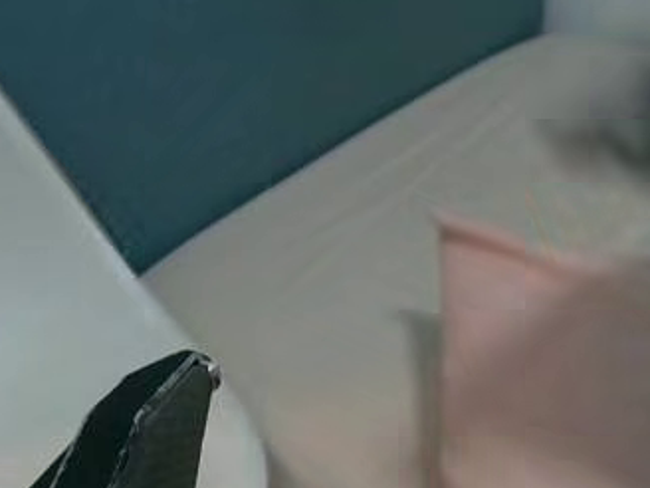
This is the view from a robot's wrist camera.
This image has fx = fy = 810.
The estimated depth of the spot at pixel (512, 389) from the camera is 0.486 metres.
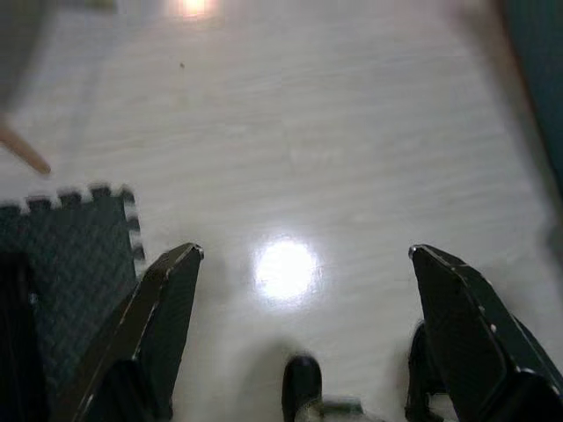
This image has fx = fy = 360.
The estimated depth of the spot at pixel (497, 104) from the camera is 0.821 metres.
